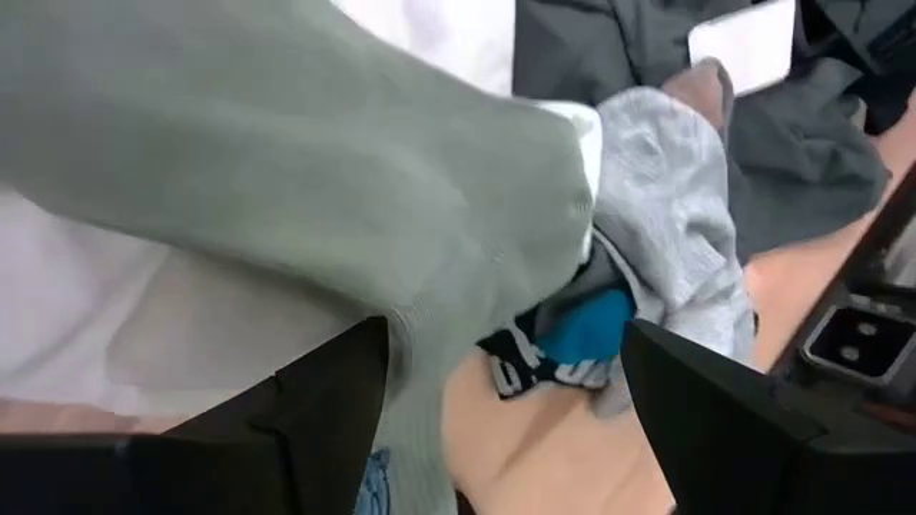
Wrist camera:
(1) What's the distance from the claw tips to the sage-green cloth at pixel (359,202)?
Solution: About 7 cm
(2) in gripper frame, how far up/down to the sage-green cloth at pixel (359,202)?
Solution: Up by 2 cm
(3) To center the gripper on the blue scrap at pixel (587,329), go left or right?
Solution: Right
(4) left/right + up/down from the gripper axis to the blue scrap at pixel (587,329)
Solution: Right by 4 cm, down by 3 cm
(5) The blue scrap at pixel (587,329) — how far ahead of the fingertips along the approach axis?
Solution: About 7 cm
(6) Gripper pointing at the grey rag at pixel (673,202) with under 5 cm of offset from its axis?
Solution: No
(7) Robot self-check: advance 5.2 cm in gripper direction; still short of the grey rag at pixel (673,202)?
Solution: Yes
